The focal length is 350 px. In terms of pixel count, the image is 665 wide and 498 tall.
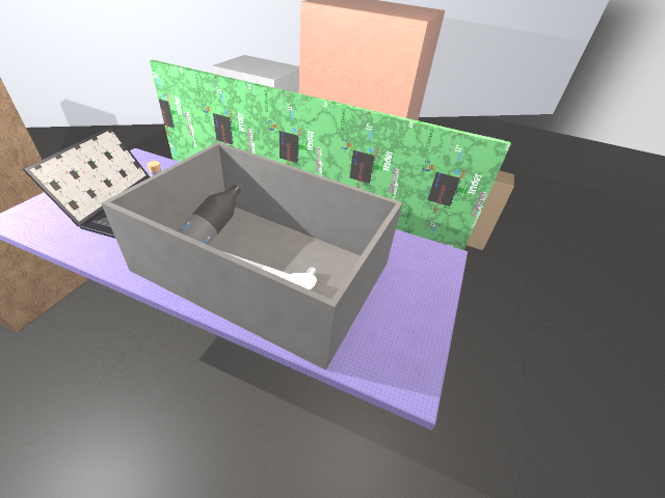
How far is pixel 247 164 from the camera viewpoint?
106.4 centimetres

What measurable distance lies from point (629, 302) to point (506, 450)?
1481 mm

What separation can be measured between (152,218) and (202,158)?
0.23m

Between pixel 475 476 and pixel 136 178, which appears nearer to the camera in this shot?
pixel 136 178

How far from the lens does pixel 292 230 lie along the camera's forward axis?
3.717 feet

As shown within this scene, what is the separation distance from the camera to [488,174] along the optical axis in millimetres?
1152

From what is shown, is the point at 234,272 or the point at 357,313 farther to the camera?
the point at 357,313

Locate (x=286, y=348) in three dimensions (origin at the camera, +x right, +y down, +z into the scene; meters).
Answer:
(-0.106, 0.227, 0.803)

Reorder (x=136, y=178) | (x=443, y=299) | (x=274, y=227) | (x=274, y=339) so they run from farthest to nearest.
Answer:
(x=136, y=178) → (x=274, y=227) → (x=443, y=299) → (x=274, y=339)

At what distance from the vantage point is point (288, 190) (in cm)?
105.0

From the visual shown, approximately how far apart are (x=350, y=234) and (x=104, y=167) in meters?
0.84

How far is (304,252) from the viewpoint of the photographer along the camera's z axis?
1.06m

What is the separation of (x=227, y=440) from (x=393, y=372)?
1026 millimetres

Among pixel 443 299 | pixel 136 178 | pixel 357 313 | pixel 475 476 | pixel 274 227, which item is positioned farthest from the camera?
pixel 475 476

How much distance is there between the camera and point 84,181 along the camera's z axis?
1.09m

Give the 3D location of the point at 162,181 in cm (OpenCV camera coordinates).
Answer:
(-44.8, -18.0, 92.7)

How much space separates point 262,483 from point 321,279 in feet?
3.07

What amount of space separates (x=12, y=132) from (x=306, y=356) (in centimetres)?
162.0

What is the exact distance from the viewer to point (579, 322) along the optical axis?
211.0 centimetres

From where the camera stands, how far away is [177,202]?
1.00 meters

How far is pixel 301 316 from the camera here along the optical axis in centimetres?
70.1

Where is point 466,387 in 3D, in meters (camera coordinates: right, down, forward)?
(0.657, 0.683, 1.730)

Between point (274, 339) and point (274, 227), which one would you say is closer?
point (274, 339)
